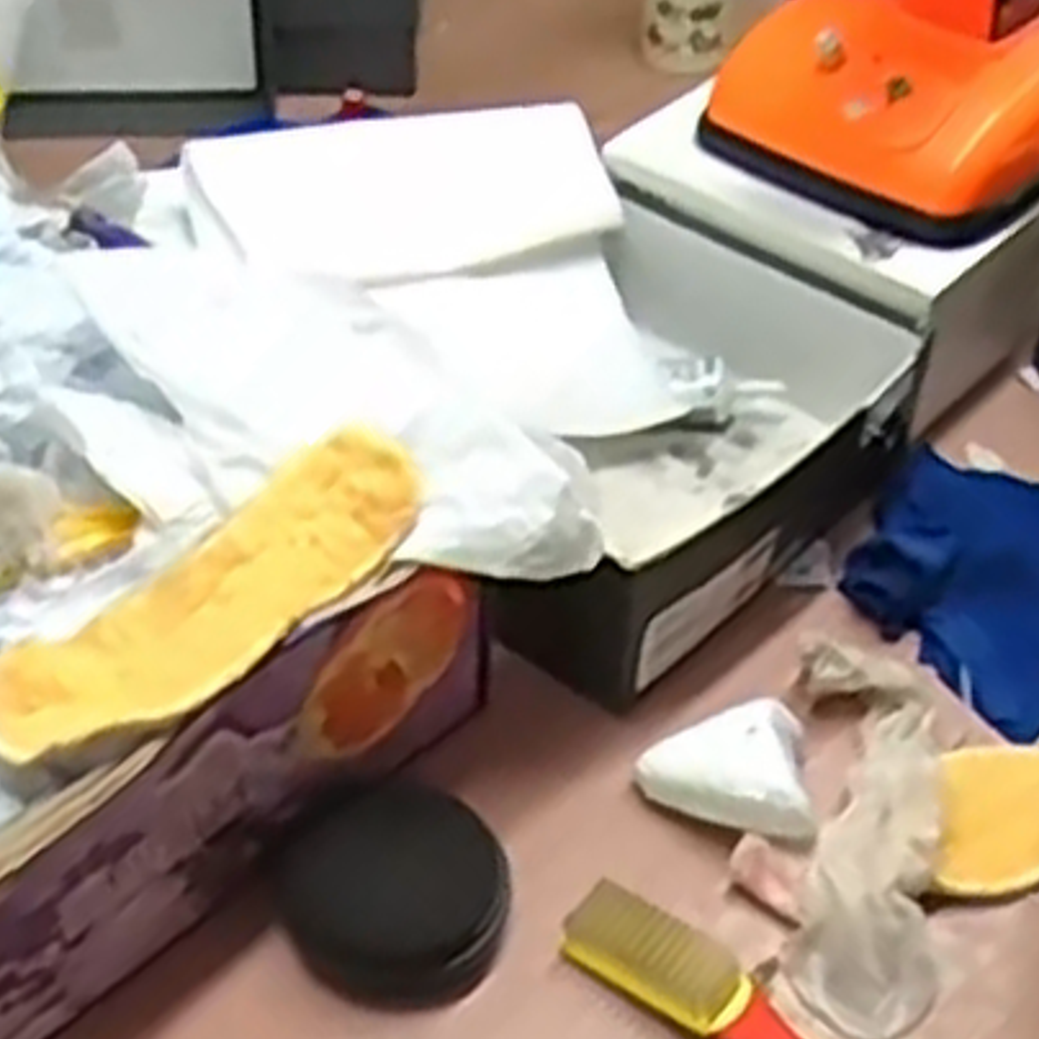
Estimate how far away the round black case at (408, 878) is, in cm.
76.0
